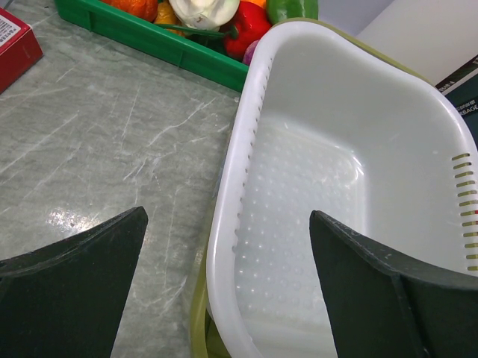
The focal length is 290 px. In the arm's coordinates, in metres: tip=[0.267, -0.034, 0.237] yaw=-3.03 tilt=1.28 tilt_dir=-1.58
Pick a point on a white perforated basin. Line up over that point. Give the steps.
White perforated basin: at (336, 149)
Spot straight below the gripper: (162, 260)
Gap right in the image: about 0.238 m
Gap up in the image: about 0.175 m
Image right, in the arm's axes = (cos(yaw), sin(yaw)) = (cos(-3.03), sin(-3.03)) = (-0.994, -0.111)
Image up, in the arm's axes = (-sin(yaw), cos(yaw)) = (0.111, -0.994)
Move = gap right * image right + gap up * image up = 0.238 * (-0.994, -0.111) + 0.175 * (0.111, -0.994) = (-0.217, -0.200) m
New position = tip + move = (0.267, -0.034) + (-0.217, -0.200) = (0.050, -0.234) m
Distance to move = sqrt((-0.217)^2 + (-0.200)^2) = 0.295 m
Lined up before moving (within 0.02 m)? 0.295 >= 0.02, so no
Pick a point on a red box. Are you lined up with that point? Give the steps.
Red box: at (15, 41)
Spot straight below the gripper: (162, 260)
Gap right in the image: about -0.192 m
Gap up in the image: about 0.222 m
Image right, in the arm's axes = (cos(yaw), sin(yaw)) = (cos(-3.03), sin(-3.03)) = (-0.994, -0.111)
Image up, in the arm's axes = (-sin(yaw), cos(yaw)) = (0.111, -0.994)
Move = gap right * image right + gap up * image up = -0.192 * (-0.994, -0.111) + 0.222 * (0.111, -0.994) = (0.215, -0.199) m
New position = tip + move = (0.267, -0.034) + (0.215, -0.199) = (0.482, -0.233) m
Distance to move = sqrt(0.215^2 + (-0.199)^2) = 0.293 m
Lined up (within 0.02 m)? 0.293 >= 0.02, so no
